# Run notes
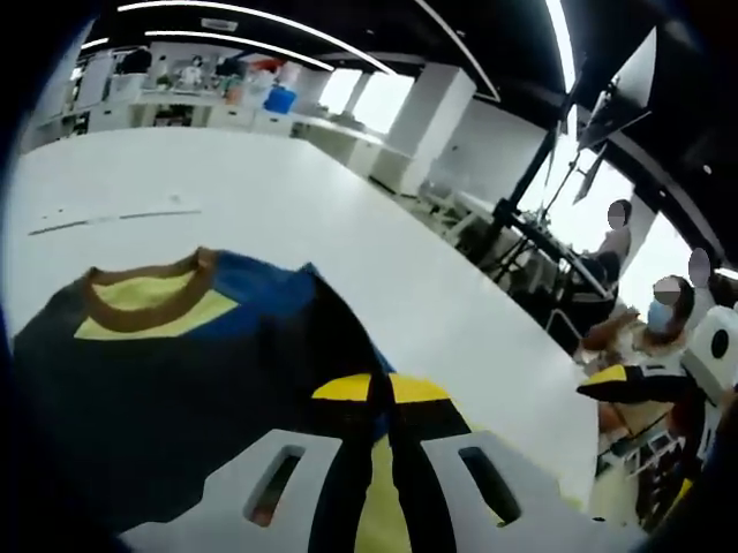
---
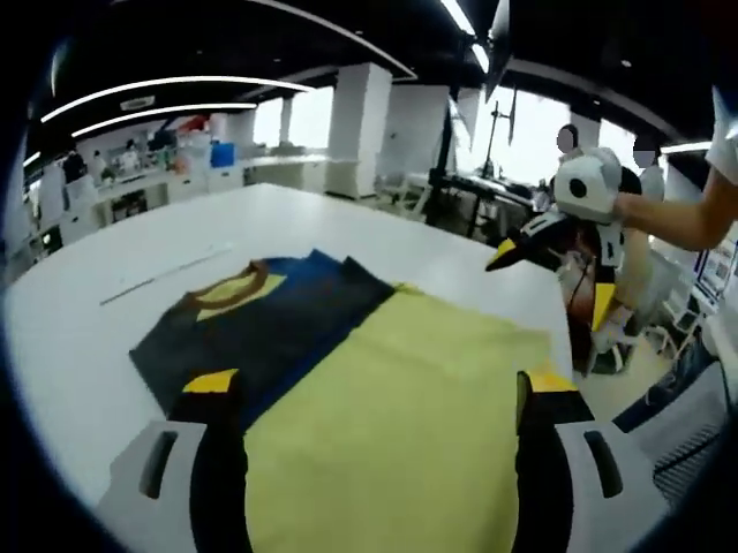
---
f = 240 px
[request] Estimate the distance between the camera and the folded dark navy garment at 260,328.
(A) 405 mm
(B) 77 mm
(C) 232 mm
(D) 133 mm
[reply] (C) 232 mm
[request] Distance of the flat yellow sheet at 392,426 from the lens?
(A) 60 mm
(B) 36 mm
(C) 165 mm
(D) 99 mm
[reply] (C) 165 mm
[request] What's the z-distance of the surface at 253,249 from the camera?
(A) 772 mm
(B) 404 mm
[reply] (B) 404 mm
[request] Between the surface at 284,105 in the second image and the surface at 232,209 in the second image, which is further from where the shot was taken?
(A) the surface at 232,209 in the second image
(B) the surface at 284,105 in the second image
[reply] (B) the surface at 284,105 in the second image
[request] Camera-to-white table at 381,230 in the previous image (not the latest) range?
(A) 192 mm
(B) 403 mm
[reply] (B) 403 mm
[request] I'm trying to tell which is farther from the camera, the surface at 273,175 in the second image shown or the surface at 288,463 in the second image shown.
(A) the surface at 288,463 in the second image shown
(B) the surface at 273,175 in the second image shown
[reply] (B) the surface at 273,175 in the second image shown
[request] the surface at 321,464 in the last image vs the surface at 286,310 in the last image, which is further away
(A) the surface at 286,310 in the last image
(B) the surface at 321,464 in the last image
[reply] (A) the surface at 286,310 in the last image
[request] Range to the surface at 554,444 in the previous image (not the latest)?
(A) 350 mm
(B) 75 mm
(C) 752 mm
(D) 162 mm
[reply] (D) 162 mm
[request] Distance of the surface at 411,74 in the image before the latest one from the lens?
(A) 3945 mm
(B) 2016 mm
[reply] (A) 3945 mm
